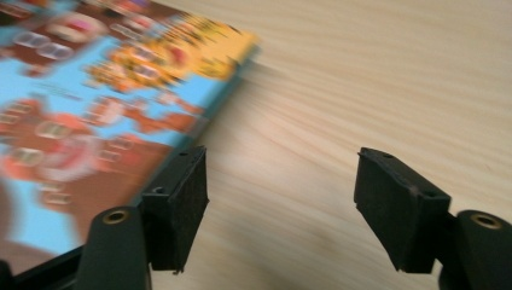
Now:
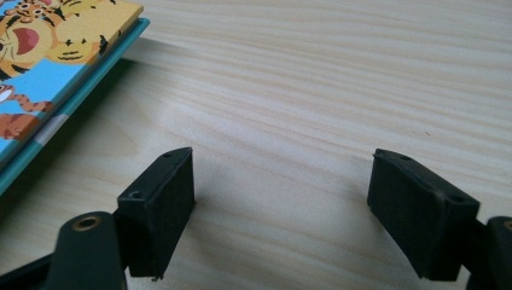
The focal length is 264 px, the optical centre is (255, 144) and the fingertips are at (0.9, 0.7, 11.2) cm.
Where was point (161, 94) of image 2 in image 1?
[262, 108]
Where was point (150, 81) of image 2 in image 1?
[253, 96]
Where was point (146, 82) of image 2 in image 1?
[250, 97]
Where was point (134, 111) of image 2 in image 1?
[241, 121]
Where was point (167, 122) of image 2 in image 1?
[268, 131]
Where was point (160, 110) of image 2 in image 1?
[261, 121]
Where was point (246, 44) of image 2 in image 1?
[330, 73]
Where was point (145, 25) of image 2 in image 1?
[259, 53]
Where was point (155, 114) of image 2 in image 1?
[258, 124]
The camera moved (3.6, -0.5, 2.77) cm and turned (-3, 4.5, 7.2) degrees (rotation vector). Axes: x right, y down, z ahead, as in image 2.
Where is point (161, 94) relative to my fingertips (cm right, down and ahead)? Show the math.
Same point in image 1: (262, 108)
Lens distortion: small
Corrected for the turn = (262, 108) rotated by (3, -4.5, -7.2) degrees = (236, 94)
Shift in x = 236 - 161 = 75 px
Pixels from centre = 236 - 255 = -19 px
Depth = (focal length * move right - pixels from centre * move ahead) / shift = (264 * 3.6 - (-19) * 2.77) / 75 = (950.4 - (-52.63)) / 75 = 1003.03 / 75 = 13.4 cm
Right of the camera = (x - centre x) * depth / focal length = (161 - 255) * 13.4 / 264 = -4.8 cm
Down from the camera = (y - centre y) * depth / focal length = (94 - 144) * 13.4 / 264 = -2.5 cm
From the fingertips = (right, down, depth) - fingertips = (-4.8, -2.5, 13.4) - (0.9, 0.7, 11.2) = (-5.7, -3.2, 2.2) cm
Is that point where the fingertips would close? no
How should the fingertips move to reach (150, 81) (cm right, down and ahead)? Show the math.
Same point in image 1: (253, 96)
Lens distortion: small
Corrected for the turn = (253, 96) rotated by (3, -4.5, -7.2) degrees = (225, 83)
Shift in x = 225 - 150 = 75 px
Pixels from centre = 225 - 255 = -30 px
Depth = (focal length * move right - pixels from centre * move ahead) / shift = (264 * 3.6 - (-30) * 2.77) / 75 = (950.4 - (-83.1)) / 75 = 1033.5 / 75 = 13.8 cm
Right of the camera = (x - centre x) * depth / focal length = (150 - 255) * 13.8 / 264 = -5.5 cm
Down from the camera = (y - centre y) * depth / focal length = (81 - 144) * 13.8 / 264 = -3.3 cm
From the fingertips = (right, down, depth) - fingertips = (-5.5, -3.3, 13.8) - (0.9, 0.7, 11.2) = (-6.4, -4.0, 2.6) cm
Is that point where the fingertips would close? no
